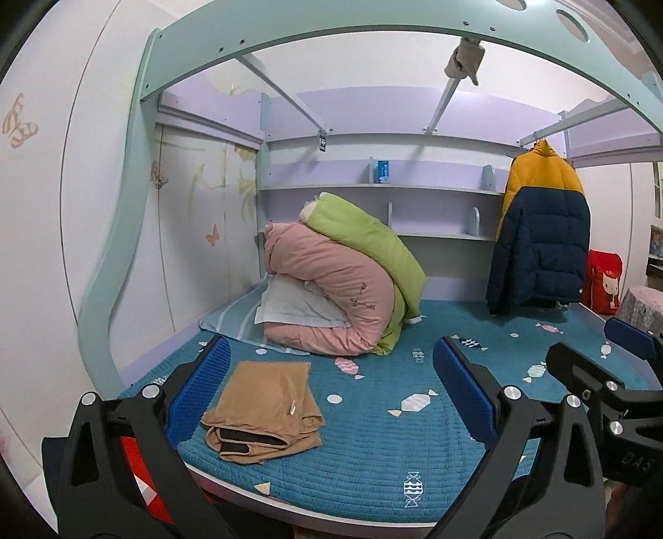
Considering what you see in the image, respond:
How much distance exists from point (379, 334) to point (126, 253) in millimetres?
880

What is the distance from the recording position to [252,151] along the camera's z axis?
1.305 meters

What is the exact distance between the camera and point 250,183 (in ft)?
4.364

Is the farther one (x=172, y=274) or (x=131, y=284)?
(x=172, y=274)

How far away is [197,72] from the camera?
46.1 centimetres

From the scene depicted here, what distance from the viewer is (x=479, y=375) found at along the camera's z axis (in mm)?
78

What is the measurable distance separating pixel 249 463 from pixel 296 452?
111 millimetres

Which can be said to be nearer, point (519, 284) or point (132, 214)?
point (132, 214)

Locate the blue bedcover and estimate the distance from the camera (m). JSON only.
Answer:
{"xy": [373, 456], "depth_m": 0.464}

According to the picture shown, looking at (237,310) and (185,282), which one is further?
(237,310)

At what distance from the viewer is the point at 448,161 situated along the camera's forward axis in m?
1.213

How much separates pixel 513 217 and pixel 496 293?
363 millimetres

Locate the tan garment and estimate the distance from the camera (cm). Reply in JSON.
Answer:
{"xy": [265, 409], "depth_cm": 51.8}

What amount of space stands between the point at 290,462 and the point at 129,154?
954 mm

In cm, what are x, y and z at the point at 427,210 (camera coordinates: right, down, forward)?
(50.9, -30.6, 125.7)

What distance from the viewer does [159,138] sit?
675mm

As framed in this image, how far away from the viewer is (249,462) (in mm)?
408

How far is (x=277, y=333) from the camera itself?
2.969 ft

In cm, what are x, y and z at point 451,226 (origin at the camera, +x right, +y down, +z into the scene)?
(64.3, -22.3, 124.4)
